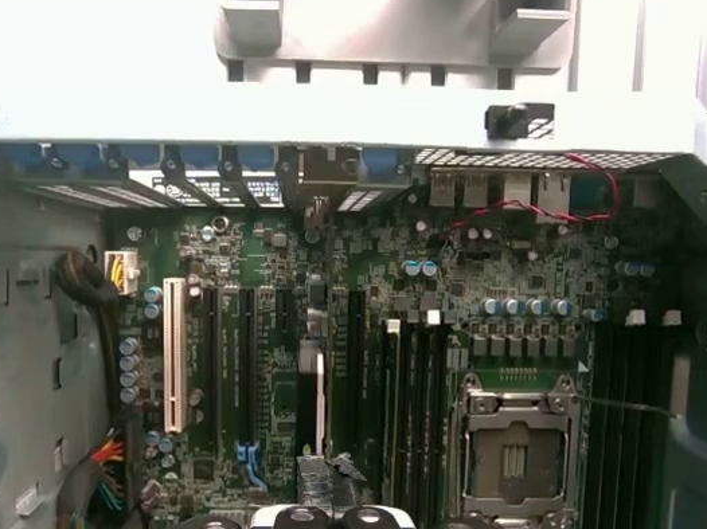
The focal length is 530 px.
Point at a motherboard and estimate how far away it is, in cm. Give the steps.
Location: (411, 337)
Edges: (120, 375), (597, 365)
Size in the image = √((597 - 120)² + (375 - 365)²) = 477 px
Real size ≈ 27.5 cm
Distance from the camera = focal length × real size / size in the image = 530 × 27.5 / 477 = 30.6 cm
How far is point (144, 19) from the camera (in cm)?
30.3
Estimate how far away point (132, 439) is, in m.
0.292
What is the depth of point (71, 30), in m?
0.302
